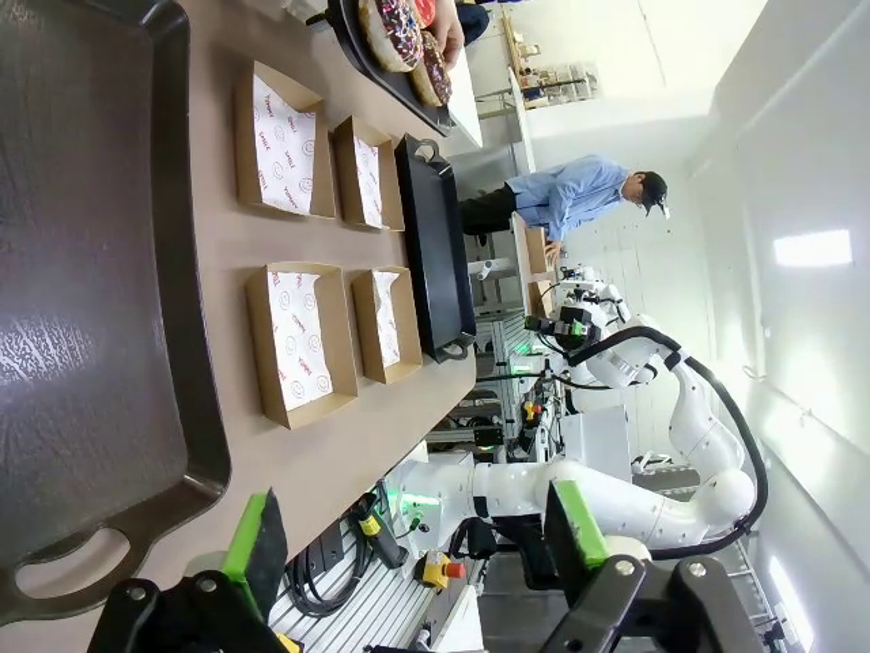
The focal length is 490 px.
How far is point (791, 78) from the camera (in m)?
1.954
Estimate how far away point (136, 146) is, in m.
0.296
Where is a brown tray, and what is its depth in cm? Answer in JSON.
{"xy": [113, 441], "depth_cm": 26.5}
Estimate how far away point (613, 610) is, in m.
0.076
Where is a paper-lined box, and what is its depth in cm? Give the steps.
Location: (294, 346)
Edge pixels: (291, 263), (314, 419)
Apparent size = √((314 − 291)² + (419 − 263)²) = 158 px
True size ≈ 15.5 cm
Depth = focal length × true size ÷ apparent size = 490 × 15.5 ÷ 158 = 48.1 cm
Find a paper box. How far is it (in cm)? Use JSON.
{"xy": [282, 150], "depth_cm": 47.3}
